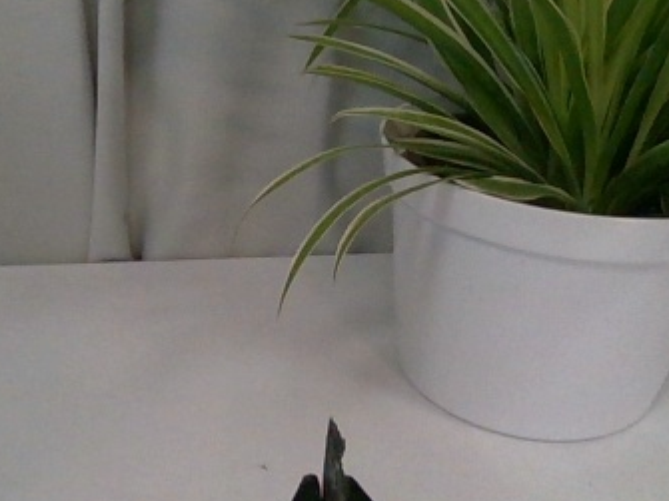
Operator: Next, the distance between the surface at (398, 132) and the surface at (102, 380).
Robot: 20.1 centimetres
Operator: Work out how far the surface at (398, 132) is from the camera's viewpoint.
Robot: 39.6 centimetres
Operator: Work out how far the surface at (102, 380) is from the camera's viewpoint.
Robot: 41.6 centimetres
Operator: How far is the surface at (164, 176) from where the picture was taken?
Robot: 50.9 centimetres
